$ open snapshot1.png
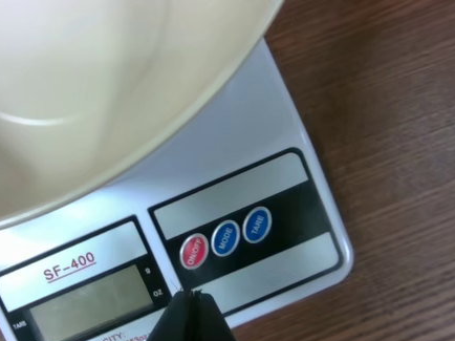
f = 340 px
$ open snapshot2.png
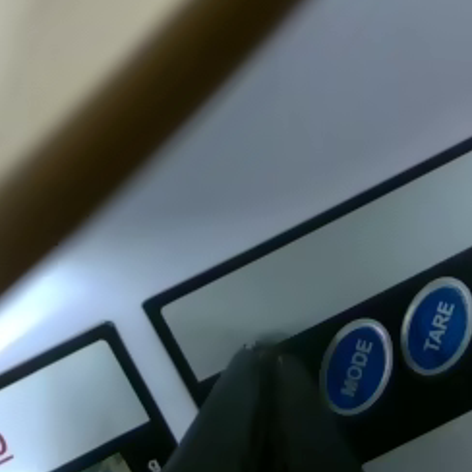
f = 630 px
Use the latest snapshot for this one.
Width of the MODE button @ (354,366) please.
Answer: 1.1cm.
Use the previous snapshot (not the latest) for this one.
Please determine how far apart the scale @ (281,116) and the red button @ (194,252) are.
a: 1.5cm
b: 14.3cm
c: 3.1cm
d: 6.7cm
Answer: d
